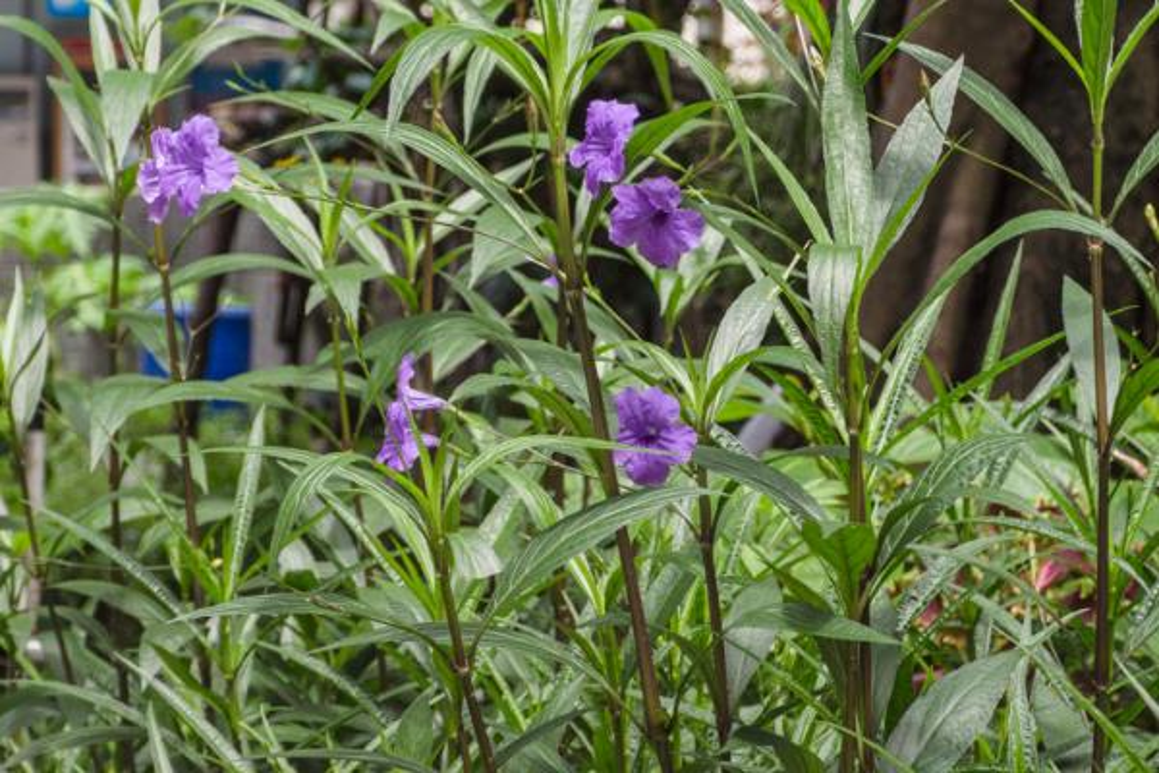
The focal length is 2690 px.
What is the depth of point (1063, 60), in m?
2.783
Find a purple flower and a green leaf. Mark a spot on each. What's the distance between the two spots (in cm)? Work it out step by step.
Purple flower: at (402, 420), depth ~ 146.6 cm
Green leaf: at (578, 540), depth ~ 133.2 cm
Gap in the image plane ~ 11.2 cm
Depth gap = 146.6 - 133.2 = 13.4 cm
Distance = sqrt(gap in the image plane**2 + depth gap**2) = sqrt(11.2**2 + 13.4**2) = 17.5 cm
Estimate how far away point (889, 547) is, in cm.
135.4
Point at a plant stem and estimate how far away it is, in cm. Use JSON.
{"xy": [180, 422], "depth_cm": 188.2}
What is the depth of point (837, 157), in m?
1.329
